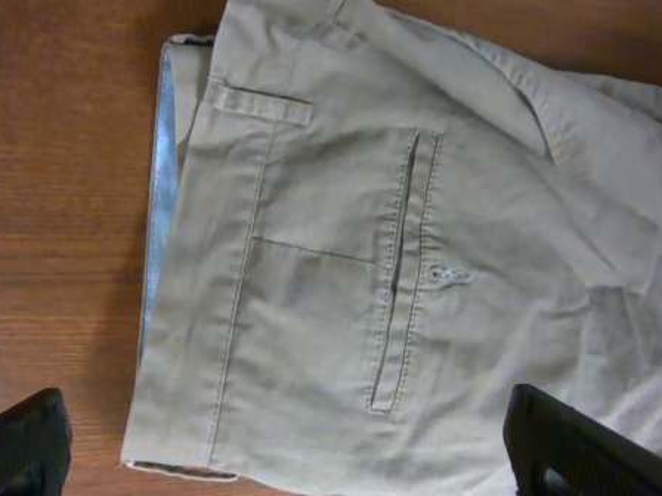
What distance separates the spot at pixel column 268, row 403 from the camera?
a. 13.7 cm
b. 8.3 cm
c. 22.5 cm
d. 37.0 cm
c. 22.5 cm
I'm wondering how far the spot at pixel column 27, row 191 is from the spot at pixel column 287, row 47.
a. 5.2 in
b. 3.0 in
a. 5.2 in
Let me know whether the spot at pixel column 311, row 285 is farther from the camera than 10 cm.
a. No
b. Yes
b. Yes
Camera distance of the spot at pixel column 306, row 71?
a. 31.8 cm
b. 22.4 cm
b. 22.4 cm
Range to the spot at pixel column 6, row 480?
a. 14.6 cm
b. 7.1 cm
b. 7.1 cm
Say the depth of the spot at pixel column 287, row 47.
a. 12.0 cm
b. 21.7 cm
b. 21.7 cm
